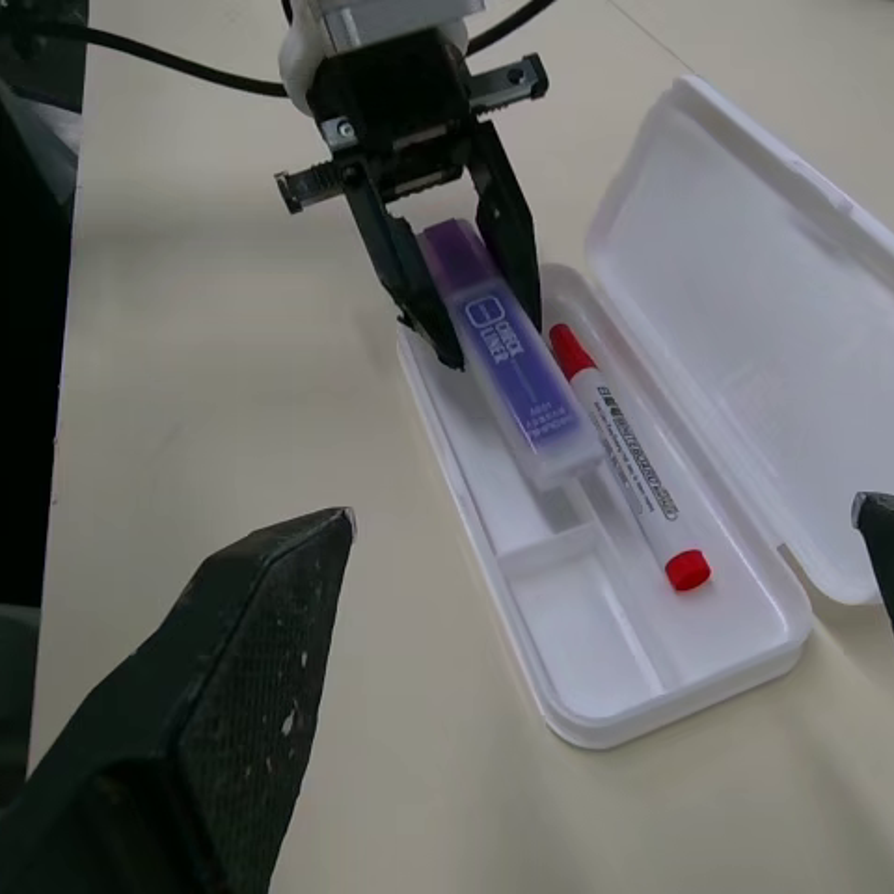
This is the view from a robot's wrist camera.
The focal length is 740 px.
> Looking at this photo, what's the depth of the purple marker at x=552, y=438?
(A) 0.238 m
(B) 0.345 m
A
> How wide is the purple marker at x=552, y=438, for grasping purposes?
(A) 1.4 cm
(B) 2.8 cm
B
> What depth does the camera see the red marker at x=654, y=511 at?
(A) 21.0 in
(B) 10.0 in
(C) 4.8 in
B
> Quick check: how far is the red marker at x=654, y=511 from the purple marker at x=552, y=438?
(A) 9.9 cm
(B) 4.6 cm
B
